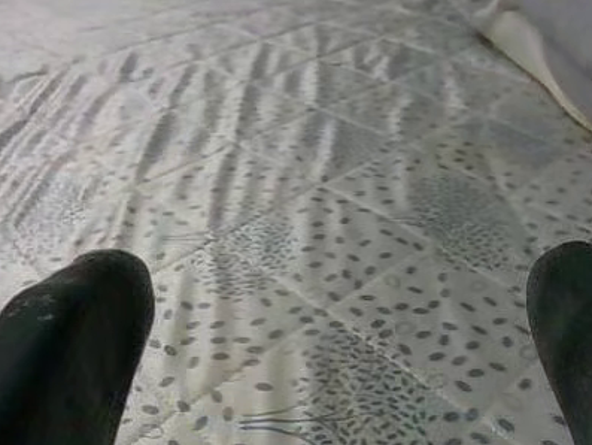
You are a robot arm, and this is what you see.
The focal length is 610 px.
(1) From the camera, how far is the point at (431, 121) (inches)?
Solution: 21.1
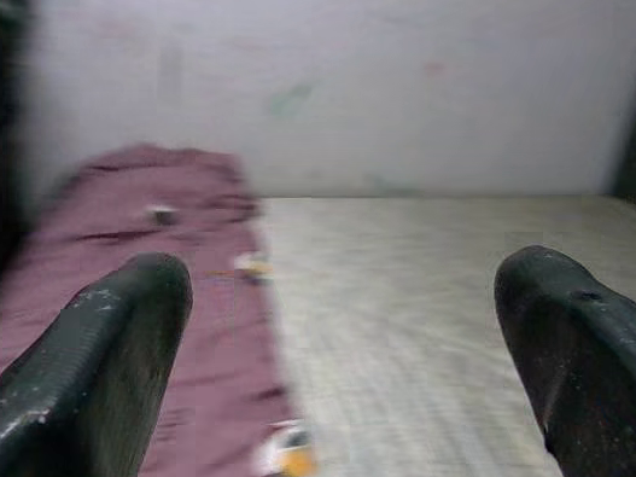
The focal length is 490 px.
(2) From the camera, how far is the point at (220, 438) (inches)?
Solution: 21.8
